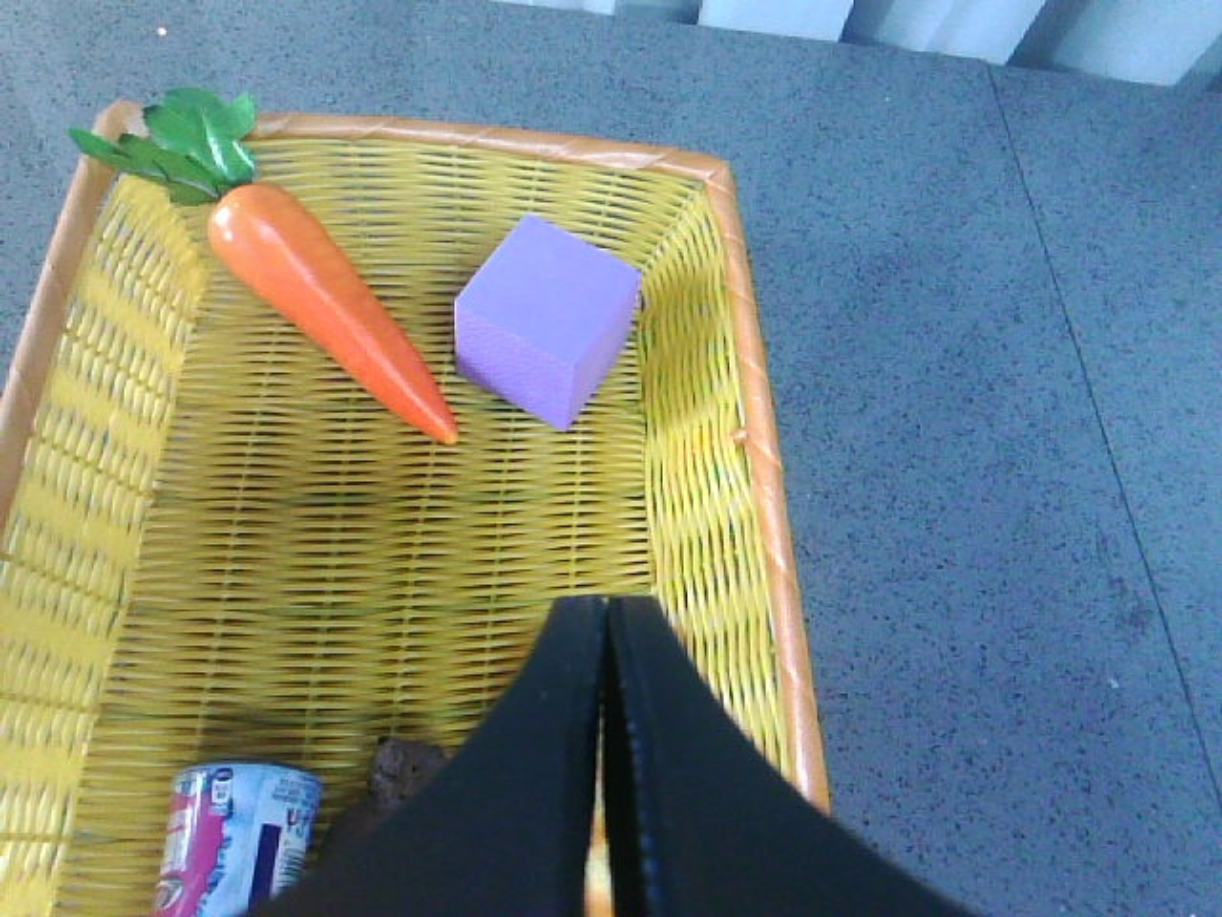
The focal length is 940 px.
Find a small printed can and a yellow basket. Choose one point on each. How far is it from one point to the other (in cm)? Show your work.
Small printed can: pixel (239, 826), depth ≈ 29.9 cm
Yellow basket: pixel (252, 572), depth ≈ 38.4 cm
Gap in the image plane ≈ 7.3 cm
Depth gap = 38.4 - 29.9 = 8.5 cm
Total distance = √(gap in the image plane² + depth gap²) = √(7.3² + 8.5²) = 11.2 cm
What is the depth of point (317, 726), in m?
0.359
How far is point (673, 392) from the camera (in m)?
0.436
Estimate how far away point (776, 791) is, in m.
0.073
